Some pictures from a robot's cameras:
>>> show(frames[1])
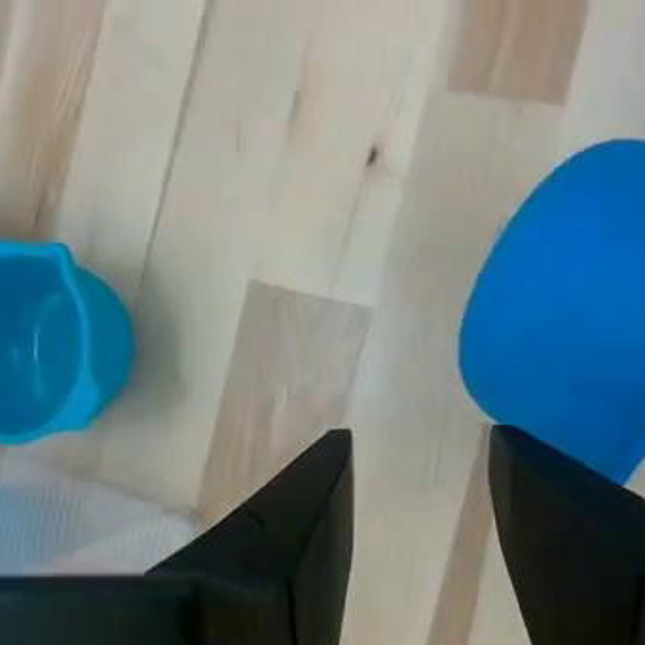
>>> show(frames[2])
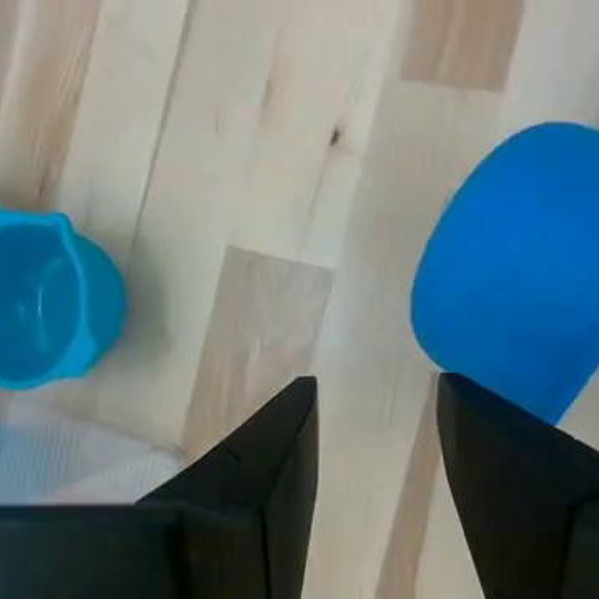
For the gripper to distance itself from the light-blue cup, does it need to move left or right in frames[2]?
right
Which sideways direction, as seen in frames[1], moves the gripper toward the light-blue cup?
left
